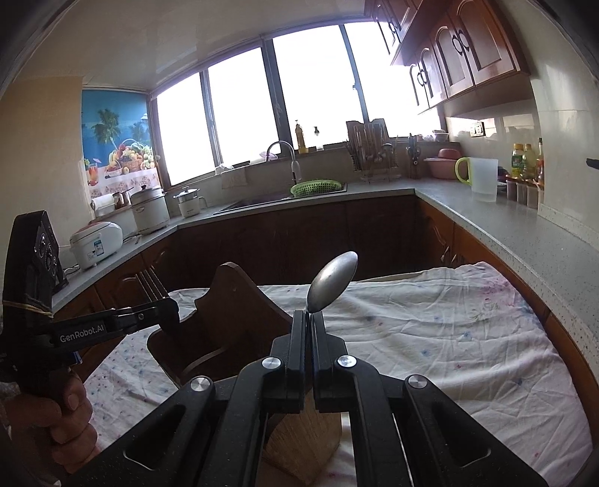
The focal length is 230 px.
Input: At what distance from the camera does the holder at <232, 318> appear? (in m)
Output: 0.15
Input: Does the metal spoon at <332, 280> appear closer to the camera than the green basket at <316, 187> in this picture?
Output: yes
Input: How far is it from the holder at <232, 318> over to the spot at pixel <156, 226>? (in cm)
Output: 142
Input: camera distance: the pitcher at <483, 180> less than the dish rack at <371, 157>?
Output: yes
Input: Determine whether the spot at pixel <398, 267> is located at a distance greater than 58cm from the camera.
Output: yes
